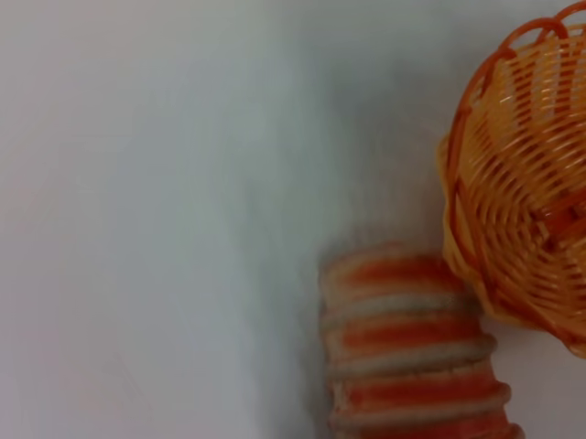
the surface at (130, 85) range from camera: 21.3 cm
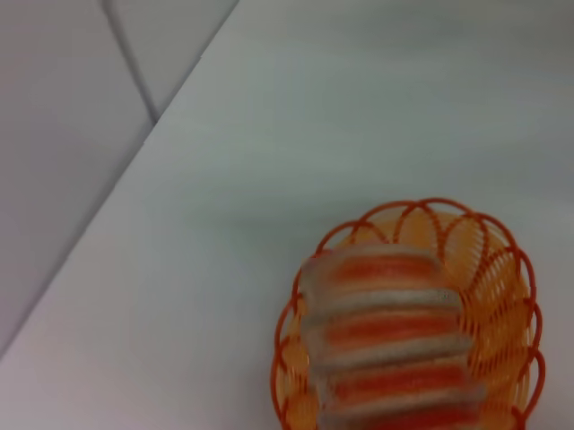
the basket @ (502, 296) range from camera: 31.8 cm
